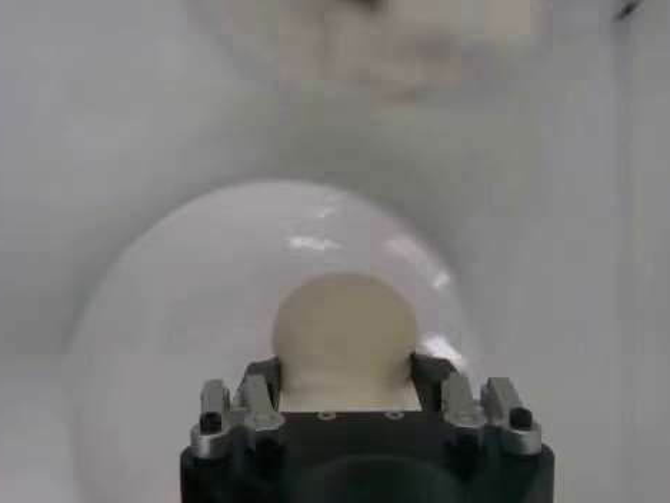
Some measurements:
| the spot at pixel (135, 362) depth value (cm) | 32.9 |
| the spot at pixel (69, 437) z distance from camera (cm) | 30.4 |
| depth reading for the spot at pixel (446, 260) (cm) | 42.0 |
